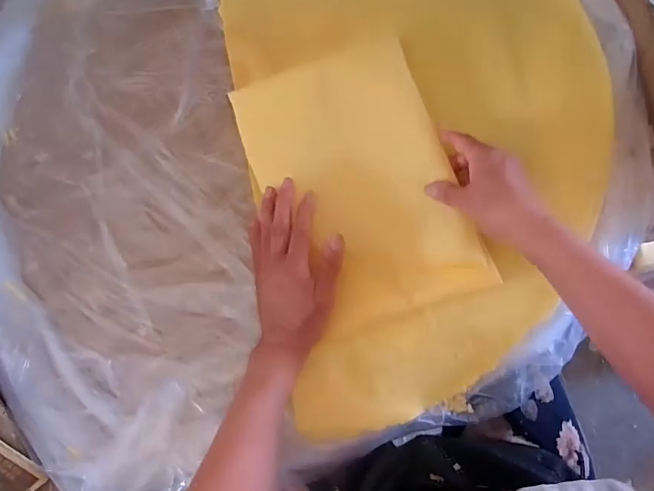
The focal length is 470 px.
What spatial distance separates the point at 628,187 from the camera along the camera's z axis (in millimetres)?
414

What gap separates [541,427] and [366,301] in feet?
0.750

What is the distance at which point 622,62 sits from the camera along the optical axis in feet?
1.378

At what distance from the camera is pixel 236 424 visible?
364 mm

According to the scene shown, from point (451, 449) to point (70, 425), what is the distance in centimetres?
40.7

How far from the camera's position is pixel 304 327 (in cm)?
42.0

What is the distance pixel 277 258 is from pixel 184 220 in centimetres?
13.8

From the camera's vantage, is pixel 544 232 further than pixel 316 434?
No

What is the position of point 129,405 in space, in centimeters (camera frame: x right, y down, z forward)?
(-21.3, 16.4, 44.0)

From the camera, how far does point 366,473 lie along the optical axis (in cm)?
44.5

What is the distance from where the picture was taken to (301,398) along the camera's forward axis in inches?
17.33

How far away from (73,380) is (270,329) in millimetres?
250

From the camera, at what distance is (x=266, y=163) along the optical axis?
470 mm

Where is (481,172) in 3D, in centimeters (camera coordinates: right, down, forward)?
(12.7, -6.2, 36.9)

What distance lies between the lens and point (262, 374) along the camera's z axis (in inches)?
15.55

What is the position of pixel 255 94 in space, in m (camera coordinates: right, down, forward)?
(-0.082, -0.169, 0.500)

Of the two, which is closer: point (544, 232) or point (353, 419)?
point (544, 232)

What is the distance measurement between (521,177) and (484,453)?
9.61 inches

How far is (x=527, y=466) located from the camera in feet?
1.146

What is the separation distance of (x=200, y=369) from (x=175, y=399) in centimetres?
4.2
